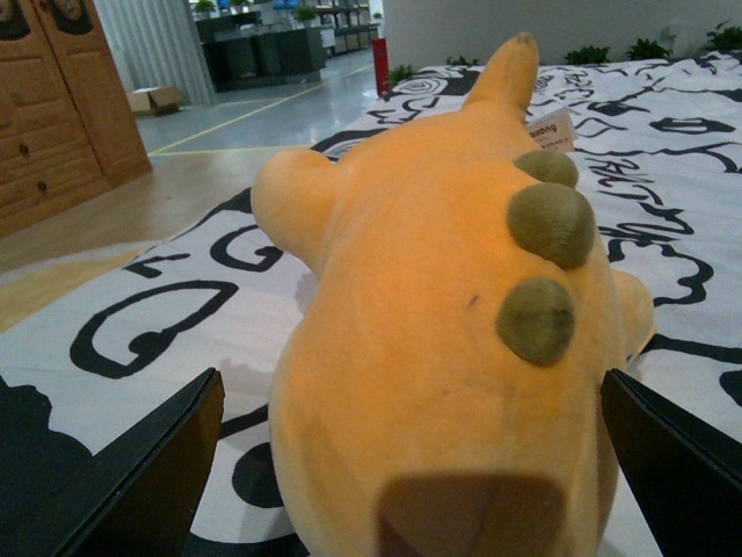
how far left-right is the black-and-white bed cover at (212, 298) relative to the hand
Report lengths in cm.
left 10.8 cm

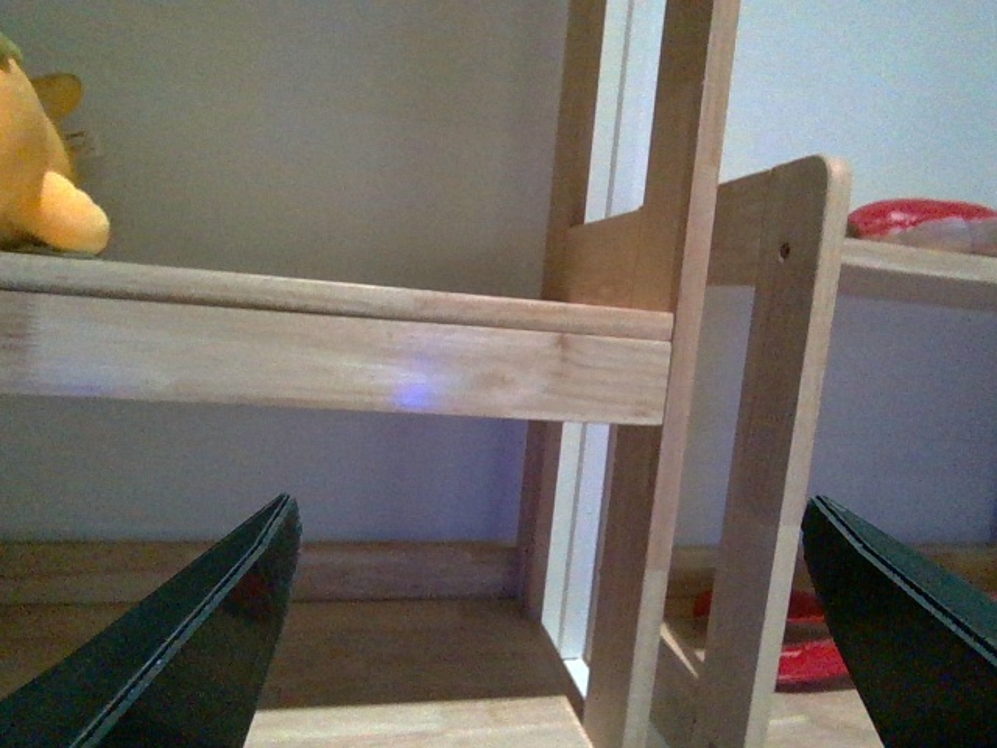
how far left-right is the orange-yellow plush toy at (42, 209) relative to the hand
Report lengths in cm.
left 30.0 cm

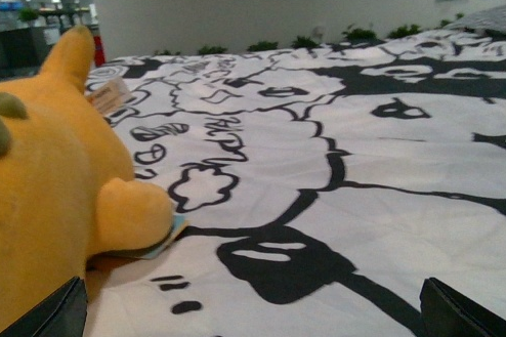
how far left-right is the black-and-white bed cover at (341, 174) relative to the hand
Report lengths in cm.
right 9.9 cm

